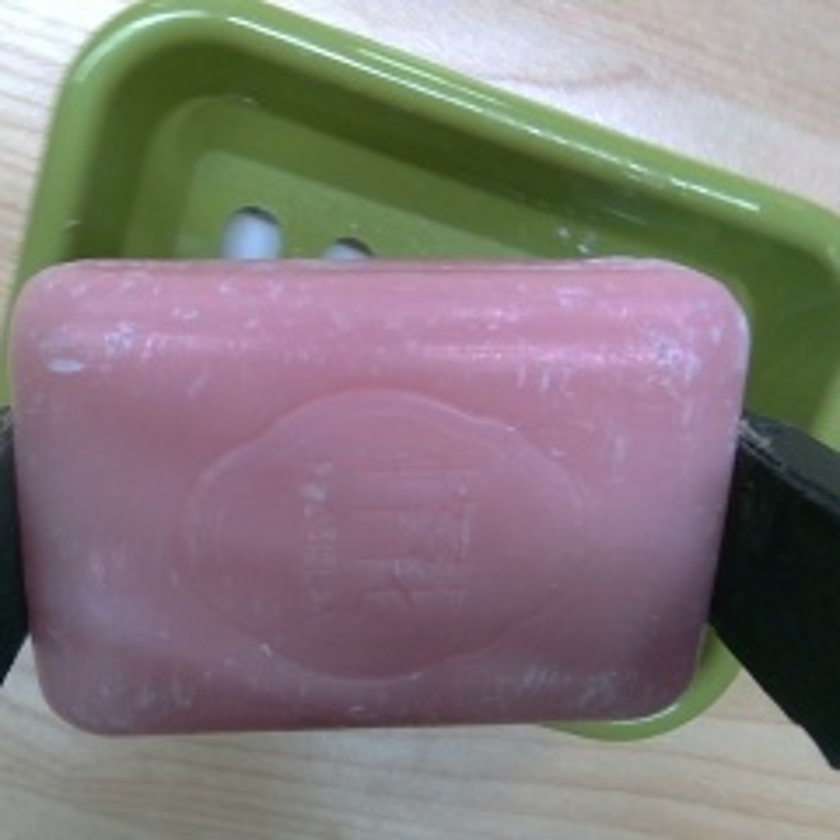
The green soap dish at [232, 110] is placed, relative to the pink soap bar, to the left in this shot.
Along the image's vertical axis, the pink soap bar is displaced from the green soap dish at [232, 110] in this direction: down.
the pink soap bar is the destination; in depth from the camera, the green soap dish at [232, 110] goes closer
